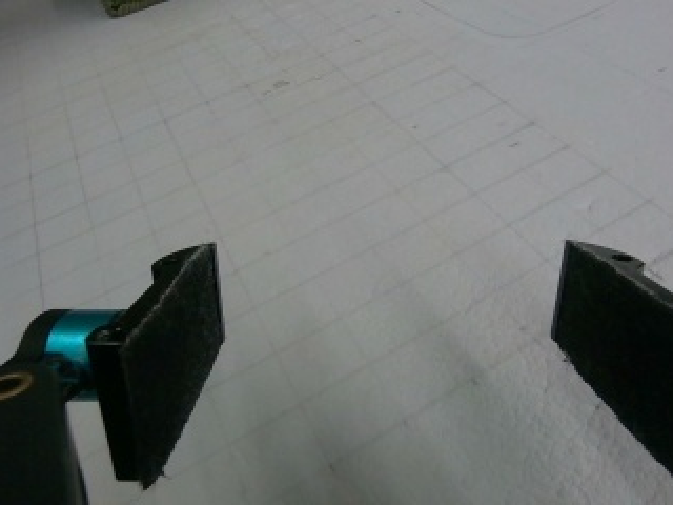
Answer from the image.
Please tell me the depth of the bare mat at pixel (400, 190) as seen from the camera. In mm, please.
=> 186 mm
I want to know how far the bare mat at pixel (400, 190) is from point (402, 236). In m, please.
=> 0.024 m
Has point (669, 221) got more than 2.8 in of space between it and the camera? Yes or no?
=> yes
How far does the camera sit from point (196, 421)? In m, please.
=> 0.139 m
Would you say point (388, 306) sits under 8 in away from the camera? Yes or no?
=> yes
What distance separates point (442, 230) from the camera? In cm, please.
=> 17.1 cm
